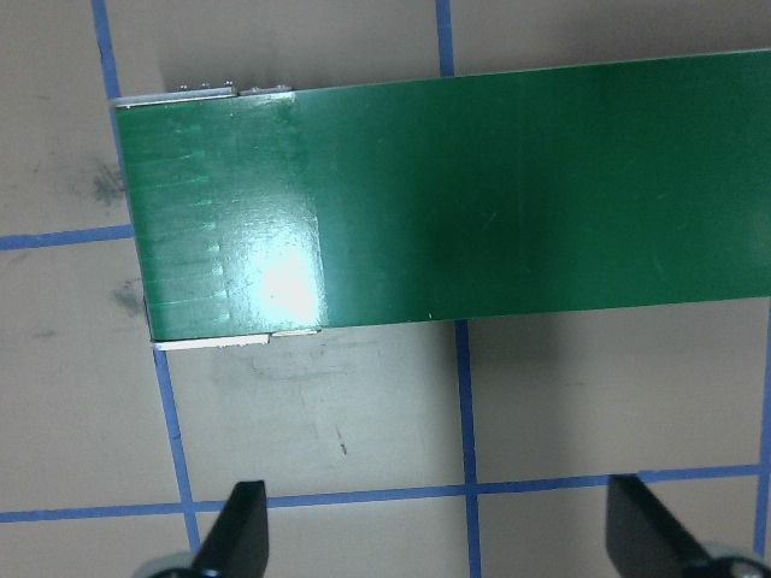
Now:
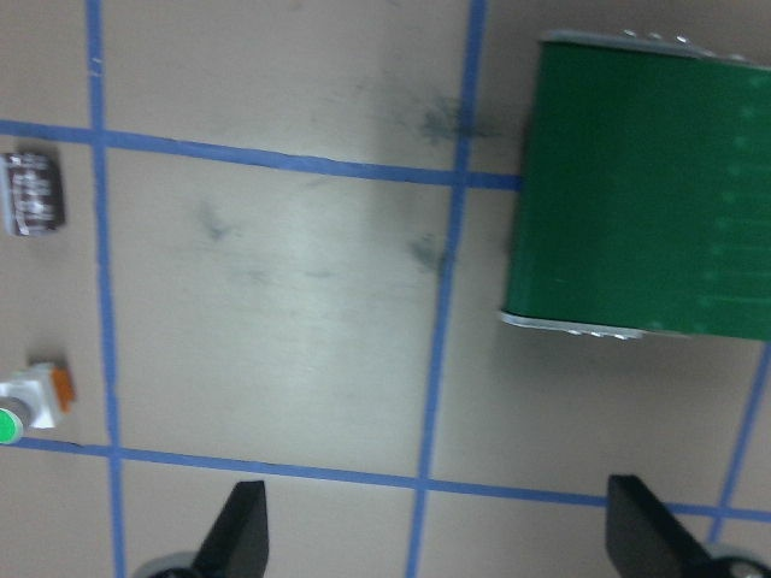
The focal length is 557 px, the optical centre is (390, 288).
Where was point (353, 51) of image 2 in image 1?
[21, 142]
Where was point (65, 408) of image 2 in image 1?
out of view
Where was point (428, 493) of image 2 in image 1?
[199, 516]
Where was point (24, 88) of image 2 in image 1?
out of view
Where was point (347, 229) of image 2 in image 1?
[58, 290]
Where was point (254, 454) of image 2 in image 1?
[37, 504]
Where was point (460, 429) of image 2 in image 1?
[209, 451]
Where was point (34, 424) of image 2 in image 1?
out of view
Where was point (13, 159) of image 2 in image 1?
out of view
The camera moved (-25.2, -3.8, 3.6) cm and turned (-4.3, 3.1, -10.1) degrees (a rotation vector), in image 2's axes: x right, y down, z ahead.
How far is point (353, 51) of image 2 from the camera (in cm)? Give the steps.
Match in image 1: (21, 142)
Lens distortion: small
Without the rotation = (21, 142) rotated by (4.3, -3.1, 10.1) degrees = (3, 20)
Shift in x = 3 - 353 = -350 px
Pixels from centre = 3 - 390 = -387 px
Depth = (focal length · move right - pixels from centre · move ahead) / shift = (557 · (-25.2) - (-387) · 3.6) / (-350) = (-14036.4 - (-1393.2)) / (-350) = -12643.2 / (-350) = 36.1 cm
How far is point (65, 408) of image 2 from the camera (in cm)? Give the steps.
Match in image 1: out of view, so can't triangulate
Depth ≈ 41.9 cm
